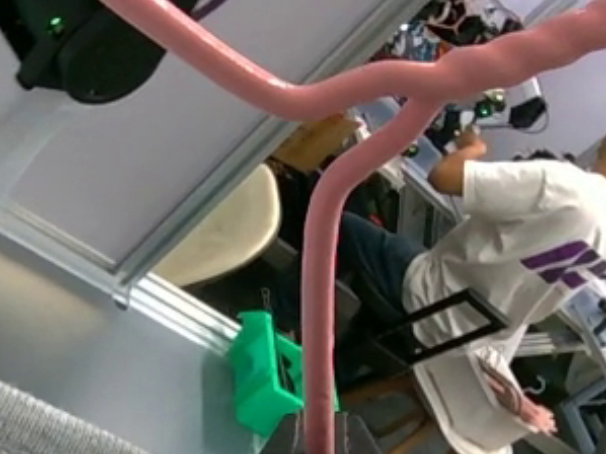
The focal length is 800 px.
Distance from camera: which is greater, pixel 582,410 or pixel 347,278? pixel 582,410
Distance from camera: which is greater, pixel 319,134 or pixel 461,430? pixel 461,430
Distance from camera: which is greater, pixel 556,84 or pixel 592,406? pixel 592,406
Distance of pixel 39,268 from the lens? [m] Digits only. 0.92
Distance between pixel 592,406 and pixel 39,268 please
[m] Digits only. 3.77
